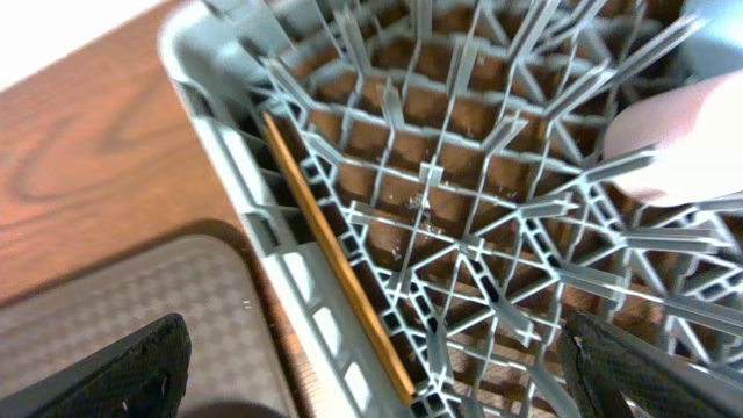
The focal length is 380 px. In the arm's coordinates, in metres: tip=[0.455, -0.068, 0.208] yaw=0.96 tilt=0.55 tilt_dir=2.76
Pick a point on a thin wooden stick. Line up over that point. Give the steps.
Thin wooden stick: at (297, 185)
Spot straight below the gripper: (404, 280)
Gap right in the picture: about -0.082 m
Gap up in the picture: about 0.072 m
Picture right, in the arm's axes = (cos(yaw), sin(yaw)) = (cos(0.96), sin(0.96)) = (0.574, 0.819)
Picture up, in the arm's axes = (-sin(yaw), cos(yaw)) = (-0.819, 0.574)
Move = gap right * picture right + gap up * picture up = -0.082 * (0.574, 0.819) + 0.072 * (-0.819, 0.574) = (-0.106, -0.026) m
New position = tip + move = (0.455, -0.068) + (-0.106, -0.026) = (0.349, -0.094) m
Distance to move = sqrt((-0.106)^2 + (-0.026)^2) = 0.109 m
Lined up already (within 0.02 m)? 0.109 >= 0.02, so no
